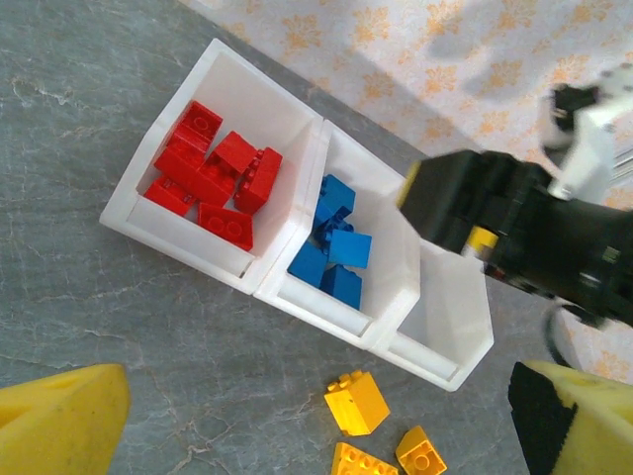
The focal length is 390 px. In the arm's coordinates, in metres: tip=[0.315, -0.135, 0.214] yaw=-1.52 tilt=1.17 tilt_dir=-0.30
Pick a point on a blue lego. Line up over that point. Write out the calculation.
Blue lego: pixel (341, 284)
Going straight down, the gripper lands at: (104, 450)
Offset right in the picture ≈ 0.155 m
Offset up in the picture ≈ 0.140 m
Picture right, in the arm's axes = (cos(yaw), sin(yaw)) = (cos(-1.52), sin(-1.52)) = (0.051, -0.999)
Picture up, in the arm's axes = (-sin(yaw), cos(yaw)) = (0.999, 0.051)
Move = offset right × picture right + offset up × picture up = 0.155 × (0.051, -0.999) + 0.140 × (0.999, 0.051) = (0.148, -0.148) m
New position = tip + move = (0.315, -0.135) + (0.148, -0.148) = (0.463, -0.283) m
Distance to move = √(0.148² + (-0.148)²) = 0.209 m
Already lined up (within 0.02 m)? 0.209 ≥ 0.02, so no
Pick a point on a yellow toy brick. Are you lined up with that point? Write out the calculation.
Yellow toy brick: pixel (354, 400)
Going straight down, the gripper lands at: (104, 450)
Offset right in the picture ≈ 0.168 m
Offset up in the picture ≈ 0.043 m
Picture right, in the arm's axes = (cos(yaw), sin(yaw)) = (cos(-1.52), sin(-1.52)) = (0.051, -0.999)
Picture up, in the arm's axes = (-sin(yaw), cos(yaw)) = (0.999, 0.051)
Move = offset right × picture right + offset up × picture up = 0.168 × (0.051, -0.999) + 0.043 × (0.999, 0.051) = (0.052, -0.166) m
New position = tip + move = (0.315, -0.135) + (0.052, -0.166) = (0.367, -0.301) m
Distance to move = √(0.052² + (-0.166)²) = 0.174 m
Lined up (within 0.02 m)? 0.174 ≥ 0.02, so no
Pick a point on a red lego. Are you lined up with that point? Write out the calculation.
Red lego: pixel (231, 225)
Going straight down, the gripper lands at: (104, 450)
Offset right in the picture ≈ 0.048 m
Offset up in the picture ≈ 0.167 m
Picture right, in the arm's axes = (cos(yaw), sin(yaw)) = (cos(-1.52), sin(-1.52)) = (0.051, -0.999)
Picture up, in the arm's axes = (-sin(yaw), cos(yaw)) = (0.999, 0.051)
Move = offset right × picture right + offset up × picture up = 0.048 × (0.051, -0.999) + 0.167 × (0.999, 0.051) = (0.169, -0.039) m
New position = tip + move = (0.315, -0.135) + (0.169, -0.039) = (0.484, -0.174) m
Distance to move = √(0.169² + (-0.039)²) = 0.173 m
Lined up (within 0.02 m)? 0.173 ≥ 0.02, so no
